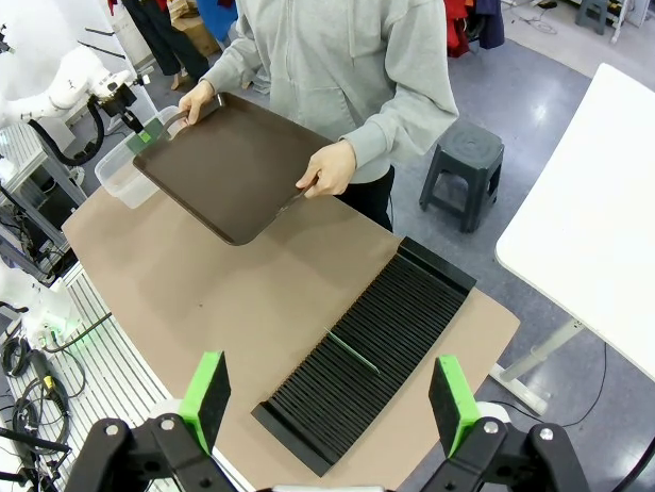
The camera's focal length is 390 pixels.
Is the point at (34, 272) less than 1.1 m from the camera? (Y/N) N.
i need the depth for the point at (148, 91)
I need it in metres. 2.933 m.
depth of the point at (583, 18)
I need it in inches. 109.0 in.
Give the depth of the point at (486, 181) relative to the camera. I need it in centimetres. 156.0 cm.
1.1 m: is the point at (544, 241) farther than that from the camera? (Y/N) N.
